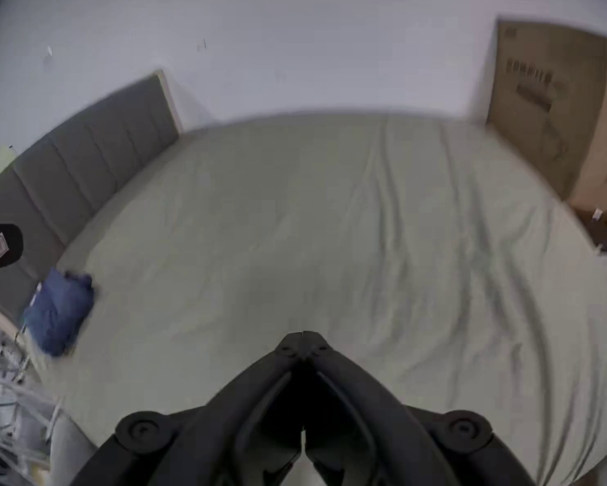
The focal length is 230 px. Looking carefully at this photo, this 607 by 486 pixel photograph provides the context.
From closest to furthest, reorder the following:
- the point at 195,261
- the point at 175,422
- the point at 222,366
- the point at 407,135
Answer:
the point at 175,422 < the point at 222,366 < the point at 195,261 < the point at 407,135

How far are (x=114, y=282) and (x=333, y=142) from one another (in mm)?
661

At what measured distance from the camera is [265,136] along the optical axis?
75.1cm

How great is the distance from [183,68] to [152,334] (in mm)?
1143

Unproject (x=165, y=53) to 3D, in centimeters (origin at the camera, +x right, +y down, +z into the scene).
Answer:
(-65.9, -90.4, 73.0)

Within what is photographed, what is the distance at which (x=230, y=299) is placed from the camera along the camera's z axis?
323 mm

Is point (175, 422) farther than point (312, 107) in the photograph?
No

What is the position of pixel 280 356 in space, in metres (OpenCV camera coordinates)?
(-0.009, 0.043, 0.082)

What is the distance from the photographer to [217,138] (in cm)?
83.5

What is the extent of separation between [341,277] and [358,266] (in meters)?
0.03

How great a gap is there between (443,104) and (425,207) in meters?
0.72

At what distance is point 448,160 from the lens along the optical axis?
51.4cm

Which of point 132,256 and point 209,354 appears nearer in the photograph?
point 209,354

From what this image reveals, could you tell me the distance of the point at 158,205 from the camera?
54.3 centimetres

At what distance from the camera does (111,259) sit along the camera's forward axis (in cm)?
42.2

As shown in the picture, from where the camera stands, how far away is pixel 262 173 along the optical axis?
0.56 m

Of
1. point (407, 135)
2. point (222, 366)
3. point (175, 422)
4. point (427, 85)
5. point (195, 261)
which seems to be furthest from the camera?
point (427, 85)

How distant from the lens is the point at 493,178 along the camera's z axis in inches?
17.47

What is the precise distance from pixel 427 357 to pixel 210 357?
0.27 m

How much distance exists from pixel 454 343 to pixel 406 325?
7.0 cm

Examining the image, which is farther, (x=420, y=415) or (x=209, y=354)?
(x=209, y=354)

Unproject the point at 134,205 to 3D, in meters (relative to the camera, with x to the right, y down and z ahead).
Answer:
(-0.512, -0.112, 0.577)

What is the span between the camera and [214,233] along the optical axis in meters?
0.43
